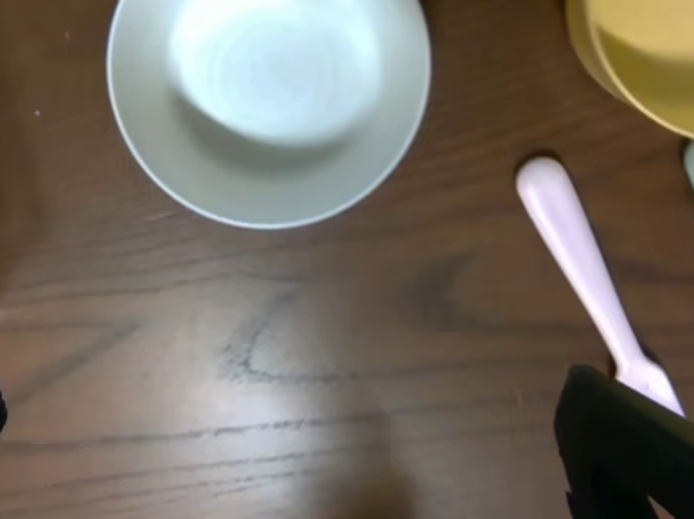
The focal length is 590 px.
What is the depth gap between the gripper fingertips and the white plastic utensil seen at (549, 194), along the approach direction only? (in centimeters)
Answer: 16.1
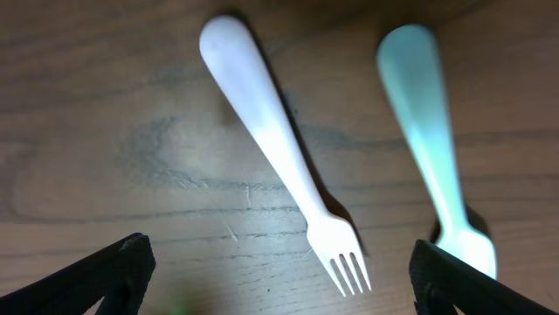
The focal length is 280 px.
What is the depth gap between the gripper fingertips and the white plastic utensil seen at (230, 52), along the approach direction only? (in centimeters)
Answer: 5.1
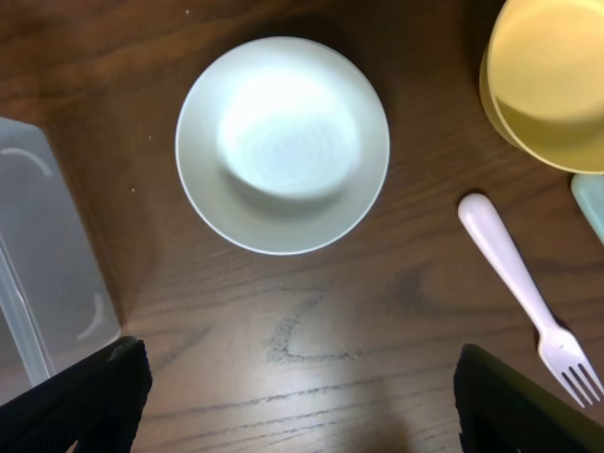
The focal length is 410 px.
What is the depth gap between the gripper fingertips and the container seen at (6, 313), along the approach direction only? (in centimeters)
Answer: 8.7
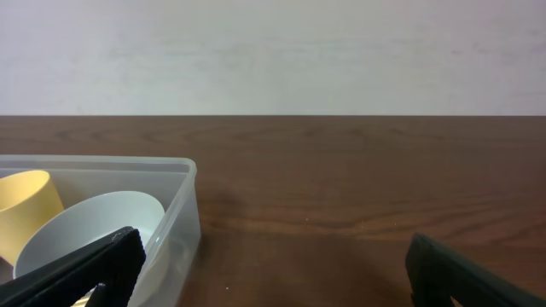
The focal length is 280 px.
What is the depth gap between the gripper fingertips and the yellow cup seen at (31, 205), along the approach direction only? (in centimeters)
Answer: 14.1
